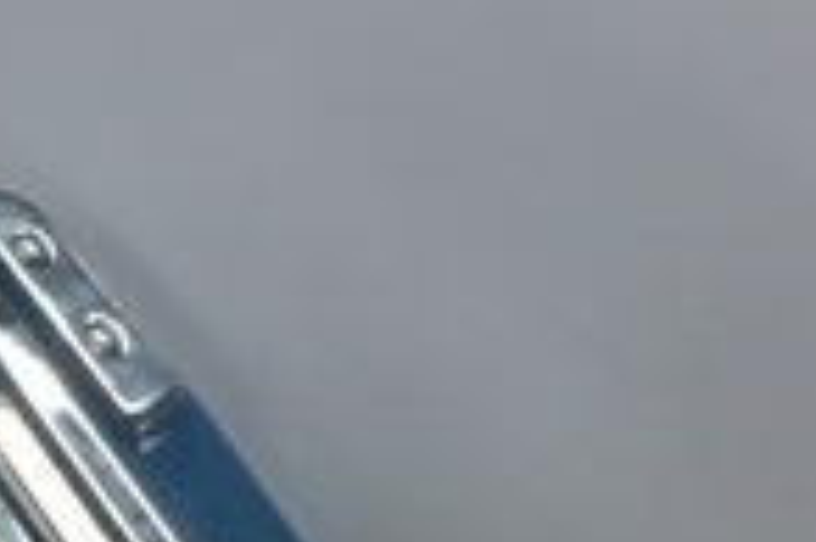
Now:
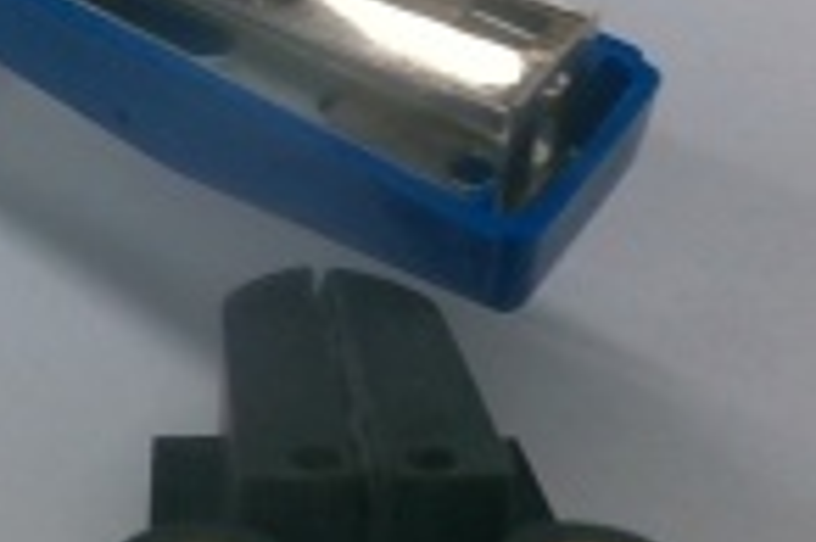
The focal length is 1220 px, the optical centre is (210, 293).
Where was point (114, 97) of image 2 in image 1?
out of view
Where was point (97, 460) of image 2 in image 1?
out of view
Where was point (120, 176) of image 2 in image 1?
out of view
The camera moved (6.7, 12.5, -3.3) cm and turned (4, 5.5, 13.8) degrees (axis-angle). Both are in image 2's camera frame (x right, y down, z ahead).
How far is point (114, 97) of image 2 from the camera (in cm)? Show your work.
Match in image 1: out of view, so can't triangulate
Depth by eye ≈ 12.1 cm
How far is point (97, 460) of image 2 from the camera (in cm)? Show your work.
Match in image 1: out of view, so can't triangulate
Depth by eye ≈ 12.5 cm
